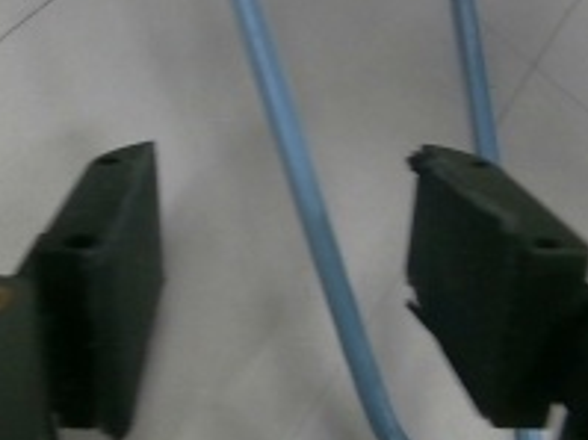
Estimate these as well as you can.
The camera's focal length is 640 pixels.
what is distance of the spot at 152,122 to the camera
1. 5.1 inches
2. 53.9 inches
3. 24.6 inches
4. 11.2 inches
1
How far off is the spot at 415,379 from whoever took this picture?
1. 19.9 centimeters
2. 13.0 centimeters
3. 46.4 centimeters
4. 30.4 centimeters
2
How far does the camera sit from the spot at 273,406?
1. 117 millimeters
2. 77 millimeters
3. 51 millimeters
1
